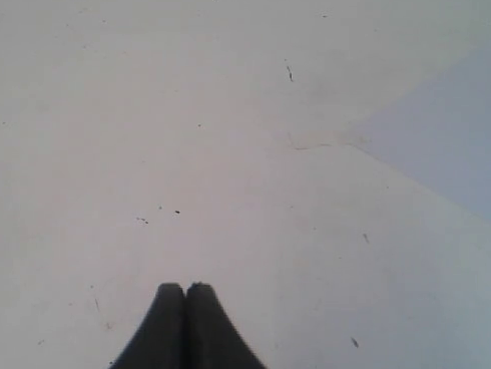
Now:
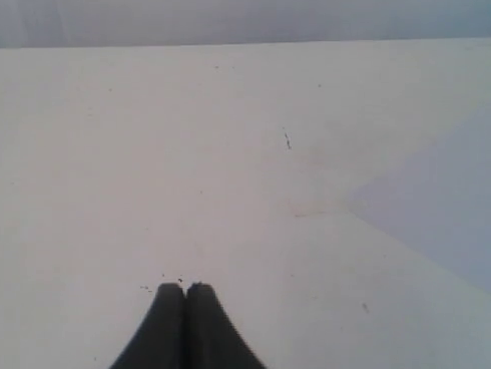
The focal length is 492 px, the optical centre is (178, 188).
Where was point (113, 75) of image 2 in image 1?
[107, 6]
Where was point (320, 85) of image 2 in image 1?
[324, 16]
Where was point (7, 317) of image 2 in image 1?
[1, 249]
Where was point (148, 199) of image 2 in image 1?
[144, 133]
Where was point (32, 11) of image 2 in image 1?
out of view
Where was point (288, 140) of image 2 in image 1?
[289, 73]
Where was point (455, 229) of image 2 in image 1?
[459, 160]
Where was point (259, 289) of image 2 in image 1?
[257, 221]
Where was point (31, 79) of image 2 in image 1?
[20, 10]
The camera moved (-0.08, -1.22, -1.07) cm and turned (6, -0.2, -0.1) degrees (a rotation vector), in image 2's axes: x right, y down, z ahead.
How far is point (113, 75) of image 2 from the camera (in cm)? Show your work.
Match in image 1: (107, 6)
Lens distortion: small
Without the rotation = (107, 6) rotated by (-6, 0.2, 0.1) degrees = (111, 63)
Disparity in y = 63 - 75 = -12 px
Pixels from centre = 63 - 188 = -125 px
Depth = (focal length * move down - pixels from centre * move ahead) / disparity = (492 * (-1.22) - (-125) * (-1.07)) / (-12) = (-600.24 - 133.75) / (-12) = -733.99 / (-12) = 61.2 cm
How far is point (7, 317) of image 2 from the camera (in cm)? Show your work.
Match in image 1: (1, 249)
Lens distortion: small
Without the rotation = (1, 249) rotated by (-6, 0.2, 0.1) degrees = (-1, 302)
Disparity in y = 302 - 317 = -15 px
Pixels from centre = 302 - 188 = 114 px
Depth = (focal length * move down - pixels from centre * move ahead) / disparity = (492 * (-1.22) - 114 * (-1.07)) / (-15) = (-600.24 - (-121.98)) / (-15) = -478.26 / (-15) = 31.9 cm
